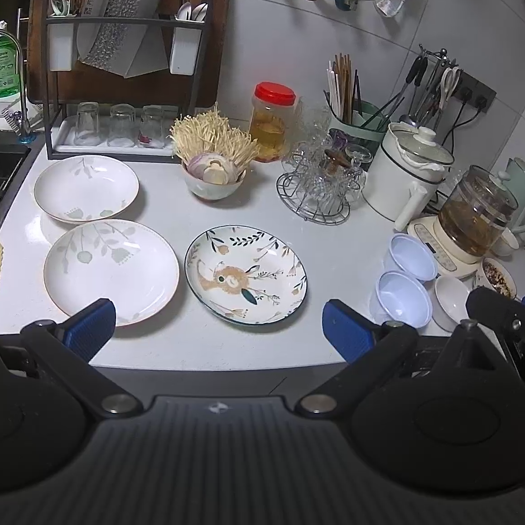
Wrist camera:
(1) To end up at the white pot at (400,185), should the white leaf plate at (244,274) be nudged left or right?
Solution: right
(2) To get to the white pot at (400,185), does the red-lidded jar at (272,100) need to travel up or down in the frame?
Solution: down
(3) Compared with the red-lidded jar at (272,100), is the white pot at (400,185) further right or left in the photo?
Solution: right
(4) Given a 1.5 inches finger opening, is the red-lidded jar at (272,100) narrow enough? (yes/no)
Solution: no
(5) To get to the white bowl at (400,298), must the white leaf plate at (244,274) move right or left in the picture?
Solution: right
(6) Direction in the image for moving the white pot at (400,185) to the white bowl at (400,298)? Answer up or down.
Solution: down
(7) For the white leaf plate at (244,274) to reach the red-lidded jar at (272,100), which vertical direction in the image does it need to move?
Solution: up
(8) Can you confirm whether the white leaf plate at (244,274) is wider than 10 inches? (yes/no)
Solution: no
